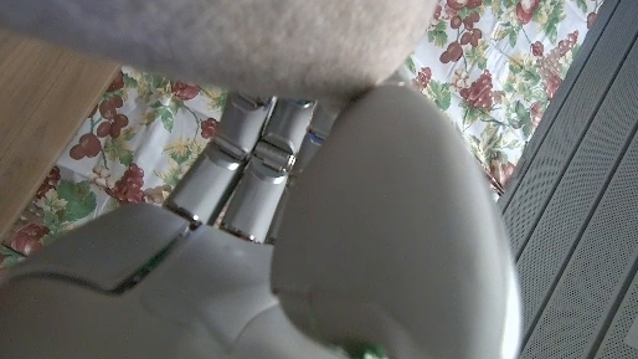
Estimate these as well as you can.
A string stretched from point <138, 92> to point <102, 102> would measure 7 centimetres.
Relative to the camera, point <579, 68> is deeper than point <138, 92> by 108 centimetres.
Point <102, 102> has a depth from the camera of 55 centimetres.
